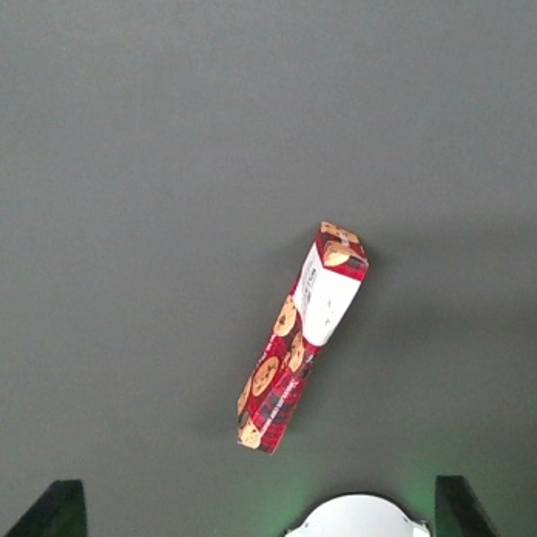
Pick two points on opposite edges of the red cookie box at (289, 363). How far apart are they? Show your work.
Real size ≈ 24.6 cm
Edge pixels: (250, 447), (351, 232)
Size in the image = √((351 − 250)² + (447 − 232)²) = 238 px
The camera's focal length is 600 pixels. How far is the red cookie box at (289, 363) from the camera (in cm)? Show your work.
Depth = focal length × real size / size in the image = 600 × 24.6 / 238 = 62.0 cm
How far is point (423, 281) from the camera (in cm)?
64.7
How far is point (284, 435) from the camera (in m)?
0.72
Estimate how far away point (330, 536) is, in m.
0.70
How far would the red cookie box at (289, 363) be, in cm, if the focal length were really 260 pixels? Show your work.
Depth = focal length × real size / size in the image = 260 × 24.6 / 238 = 26.9 cm
